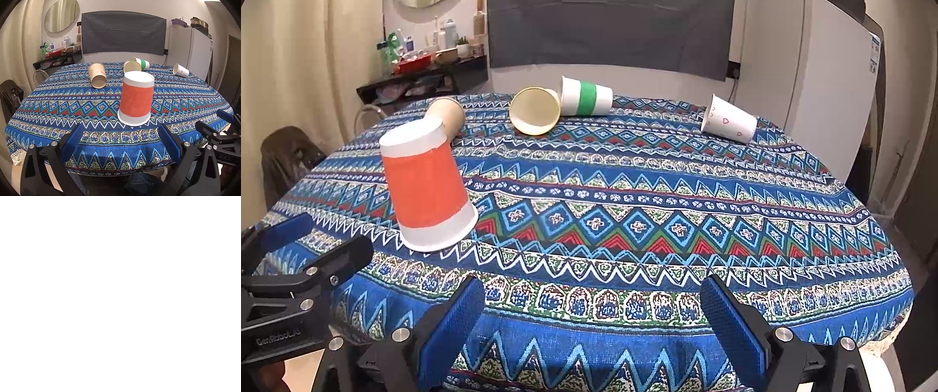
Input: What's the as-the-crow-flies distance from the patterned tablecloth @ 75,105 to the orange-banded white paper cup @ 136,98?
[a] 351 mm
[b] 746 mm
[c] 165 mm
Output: c
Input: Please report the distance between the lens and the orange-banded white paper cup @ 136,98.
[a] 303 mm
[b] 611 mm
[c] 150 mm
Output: c
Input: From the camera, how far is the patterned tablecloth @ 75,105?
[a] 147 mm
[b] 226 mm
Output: b
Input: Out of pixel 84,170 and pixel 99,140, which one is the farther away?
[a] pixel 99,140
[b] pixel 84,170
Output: a
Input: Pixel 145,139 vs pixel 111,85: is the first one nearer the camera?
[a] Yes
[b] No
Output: a
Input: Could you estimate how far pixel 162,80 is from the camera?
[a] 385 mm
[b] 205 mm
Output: a
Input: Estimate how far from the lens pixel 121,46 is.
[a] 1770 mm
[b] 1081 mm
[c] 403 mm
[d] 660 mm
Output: b
